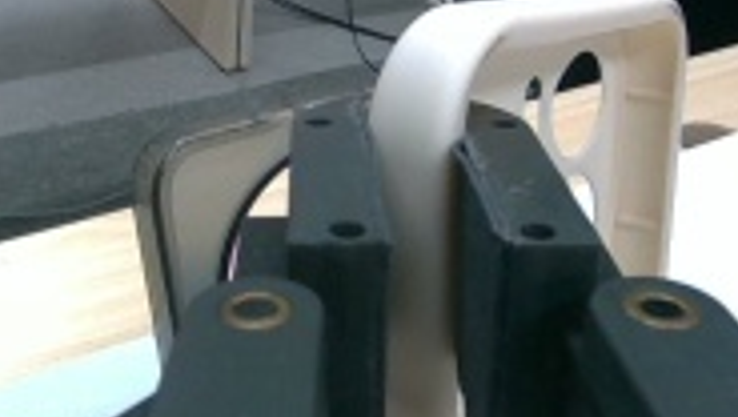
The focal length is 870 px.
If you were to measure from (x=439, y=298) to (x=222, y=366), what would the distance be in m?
0.038

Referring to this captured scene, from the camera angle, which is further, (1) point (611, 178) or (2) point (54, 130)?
(2) point (54, 130)

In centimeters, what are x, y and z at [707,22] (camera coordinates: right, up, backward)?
(54.3, 30.1, -139.6)

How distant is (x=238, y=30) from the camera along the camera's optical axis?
176.1 centimetres

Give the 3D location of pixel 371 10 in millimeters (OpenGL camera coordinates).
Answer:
(3, 490, -2109)

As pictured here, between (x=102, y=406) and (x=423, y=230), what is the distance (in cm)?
22.0

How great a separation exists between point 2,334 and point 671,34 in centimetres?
28.5

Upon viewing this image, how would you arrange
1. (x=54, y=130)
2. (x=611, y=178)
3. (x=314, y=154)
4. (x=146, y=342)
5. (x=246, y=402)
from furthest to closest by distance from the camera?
(x=54, y=130), (x=146, y=342), (x=611, y=178), (x=314, y=154), (x=246, y=402)

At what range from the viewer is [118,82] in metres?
1.762

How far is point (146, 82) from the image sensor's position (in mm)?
1774

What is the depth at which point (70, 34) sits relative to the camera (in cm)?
190.8

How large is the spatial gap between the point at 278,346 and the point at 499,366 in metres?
0.025

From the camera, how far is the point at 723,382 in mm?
66

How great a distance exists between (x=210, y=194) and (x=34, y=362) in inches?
8.45

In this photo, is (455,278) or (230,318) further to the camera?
(455,278)

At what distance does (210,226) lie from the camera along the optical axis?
5.84 inches

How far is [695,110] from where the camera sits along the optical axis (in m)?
0.543

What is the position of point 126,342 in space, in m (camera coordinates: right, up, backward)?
(-0.087, -0.047, -0.313)

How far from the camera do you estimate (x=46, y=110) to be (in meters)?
1.650

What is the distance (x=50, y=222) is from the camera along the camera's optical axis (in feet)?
4.569

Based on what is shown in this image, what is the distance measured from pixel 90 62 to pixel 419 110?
6.029 ft

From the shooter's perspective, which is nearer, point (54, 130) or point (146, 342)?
point (146, 342)

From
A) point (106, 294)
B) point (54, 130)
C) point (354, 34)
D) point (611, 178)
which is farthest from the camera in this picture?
point (354, 34)
